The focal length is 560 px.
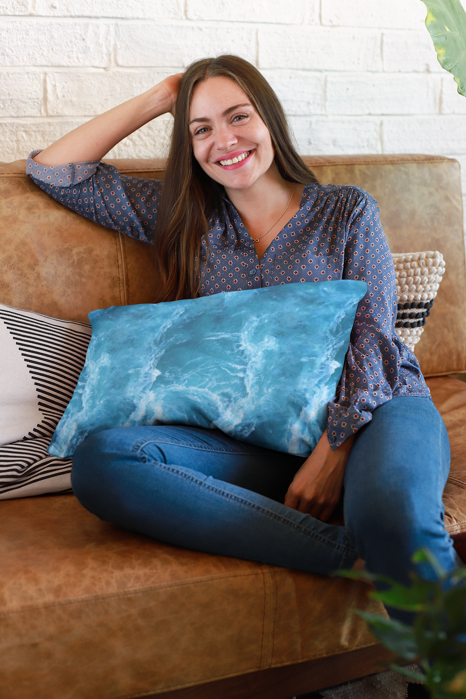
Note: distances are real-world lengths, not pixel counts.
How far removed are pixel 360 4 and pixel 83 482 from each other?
1517mm

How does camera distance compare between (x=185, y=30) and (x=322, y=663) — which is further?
(x=185, y=30)

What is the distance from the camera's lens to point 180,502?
790 mm

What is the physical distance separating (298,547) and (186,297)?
63 centimetres

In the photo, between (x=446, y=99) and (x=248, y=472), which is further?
(x=446, y=99)

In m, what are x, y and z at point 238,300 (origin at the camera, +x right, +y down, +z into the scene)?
(0.01, -0.09, 1.04)

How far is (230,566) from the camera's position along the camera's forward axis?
78 centimetres

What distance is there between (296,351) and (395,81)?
113cm

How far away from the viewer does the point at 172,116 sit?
140 centimetres

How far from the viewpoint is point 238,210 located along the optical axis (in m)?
1.26

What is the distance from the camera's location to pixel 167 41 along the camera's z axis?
1.46 m

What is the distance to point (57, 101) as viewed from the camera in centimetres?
142

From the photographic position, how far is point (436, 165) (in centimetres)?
144

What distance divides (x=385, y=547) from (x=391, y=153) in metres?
1.30

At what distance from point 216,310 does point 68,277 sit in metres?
0.39

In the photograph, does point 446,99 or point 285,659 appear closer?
point 285,659

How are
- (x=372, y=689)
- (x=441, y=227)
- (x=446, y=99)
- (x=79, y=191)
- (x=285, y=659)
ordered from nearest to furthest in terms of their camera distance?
1. (x=285, y=659)
2. (x=372, y=689)
3. (x=79, y=191)
4. (x=441, y=227)
5. (x=446, y=99)

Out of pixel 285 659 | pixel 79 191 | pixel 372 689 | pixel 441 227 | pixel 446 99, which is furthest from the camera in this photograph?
pixel 446 99

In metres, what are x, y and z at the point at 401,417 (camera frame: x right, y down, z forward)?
(0.27, 0.11, 0.90)

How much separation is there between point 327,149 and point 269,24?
0.37m

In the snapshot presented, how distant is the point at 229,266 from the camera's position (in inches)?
46.0

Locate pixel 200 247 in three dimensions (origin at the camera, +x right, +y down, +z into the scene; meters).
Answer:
(-0.07, -0.22, 1.22)

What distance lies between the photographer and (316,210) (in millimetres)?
1173
